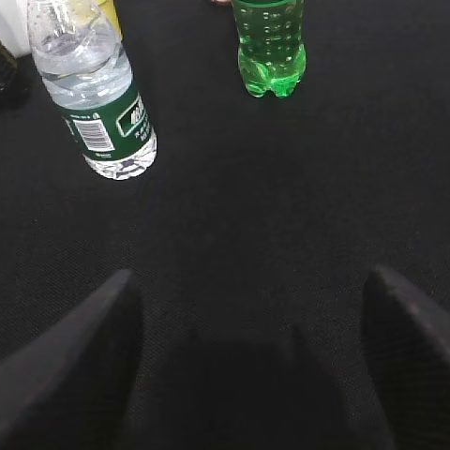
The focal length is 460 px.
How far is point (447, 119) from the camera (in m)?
0.377
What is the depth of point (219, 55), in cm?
45.1
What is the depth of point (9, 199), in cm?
35.6
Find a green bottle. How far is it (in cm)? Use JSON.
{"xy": [269, 23], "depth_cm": 34.9}
